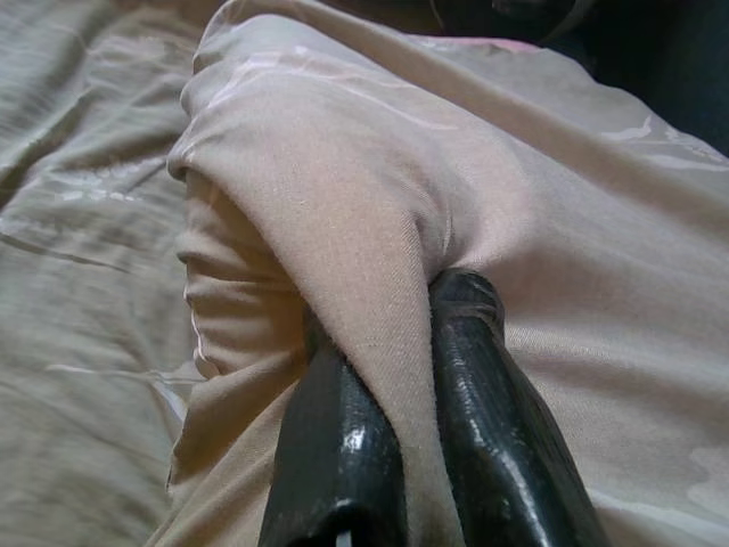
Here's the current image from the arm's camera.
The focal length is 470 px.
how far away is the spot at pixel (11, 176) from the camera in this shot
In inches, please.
Roughly 13.6 in.
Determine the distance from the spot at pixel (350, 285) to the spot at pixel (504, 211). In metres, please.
Around 0.059 m, point to point.
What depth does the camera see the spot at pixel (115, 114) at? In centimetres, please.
40.6 cm or so.
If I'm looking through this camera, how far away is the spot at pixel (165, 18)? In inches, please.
Around 18.9 in.
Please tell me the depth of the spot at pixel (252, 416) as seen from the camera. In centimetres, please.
11.6 cm from the camera.
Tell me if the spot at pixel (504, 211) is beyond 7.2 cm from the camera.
yes
